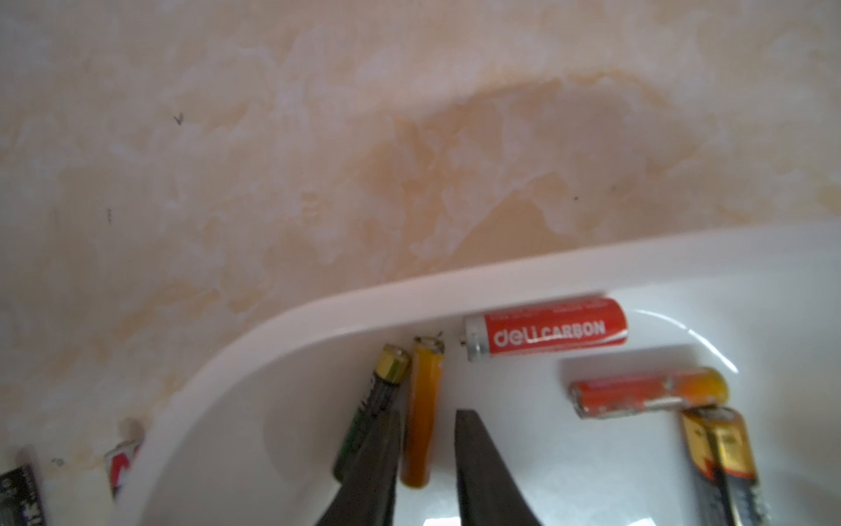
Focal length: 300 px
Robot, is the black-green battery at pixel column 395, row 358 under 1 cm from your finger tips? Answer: No
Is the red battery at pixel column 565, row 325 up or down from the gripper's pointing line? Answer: Up
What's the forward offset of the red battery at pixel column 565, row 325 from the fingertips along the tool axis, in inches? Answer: 0.5 in
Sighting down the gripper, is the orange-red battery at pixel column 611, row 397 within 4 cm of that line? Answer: No
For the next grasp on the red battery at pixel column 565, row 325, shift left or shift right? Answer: Right
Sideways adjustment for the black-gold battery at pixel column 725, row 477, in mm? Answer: Right by 89 mm
